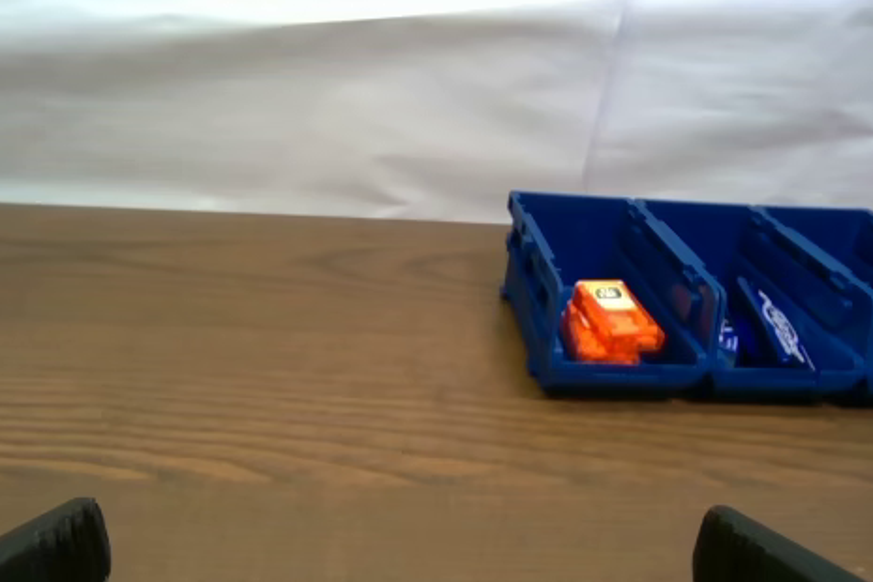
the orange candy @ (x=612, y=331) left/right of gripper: Right.
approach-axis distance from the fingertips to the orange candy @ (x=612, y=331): 10.7 inches.
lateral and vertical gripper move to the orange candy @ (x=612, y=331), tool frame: Right by 4.8 inches / down by 4.1 inches.
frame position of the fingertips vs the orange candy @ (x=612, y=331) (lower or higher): Lower.
